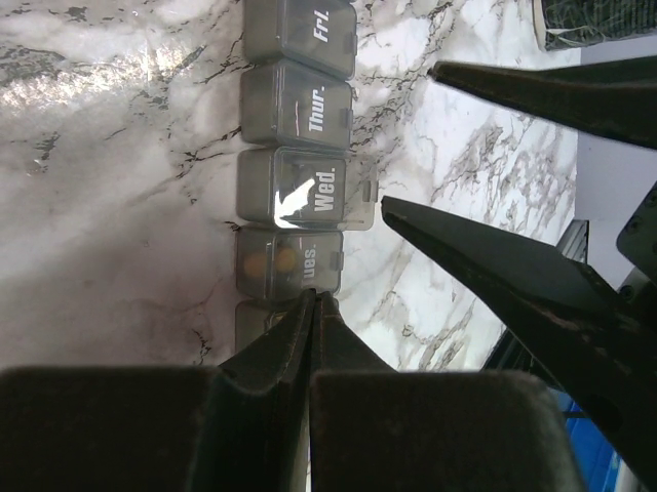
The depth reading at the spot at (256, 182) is 0.137 m.
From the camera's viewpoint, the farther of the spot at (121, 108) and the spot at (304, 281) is the spot at (304, 281).
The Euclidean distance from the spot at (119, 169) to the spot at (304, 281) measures 0.071 m.
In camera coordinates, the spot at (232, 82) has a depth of 0.143 m.
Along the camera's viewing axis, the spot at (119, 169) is 0.118 m out.
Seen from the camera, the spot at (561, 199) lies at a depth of 0.540 m.
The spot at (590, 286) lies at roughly 0.117 m from the camera.
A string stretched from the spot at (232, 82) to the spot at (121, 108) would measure 0.041 m.
